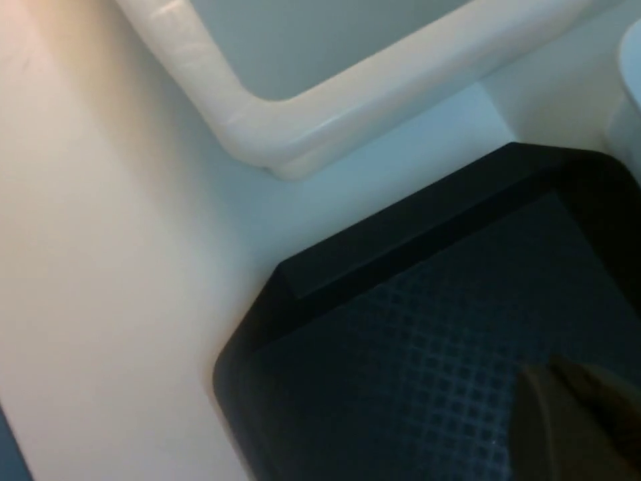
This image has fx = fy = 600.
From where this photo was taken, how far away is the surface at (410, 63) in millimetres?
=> 274
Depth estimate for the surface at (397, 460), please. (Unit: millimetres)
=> 361
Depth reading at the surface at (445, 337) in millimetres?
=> 378
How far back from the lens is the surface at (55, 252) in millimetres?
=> 400
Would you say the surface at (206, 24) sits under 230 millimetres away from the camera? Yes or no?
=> No.
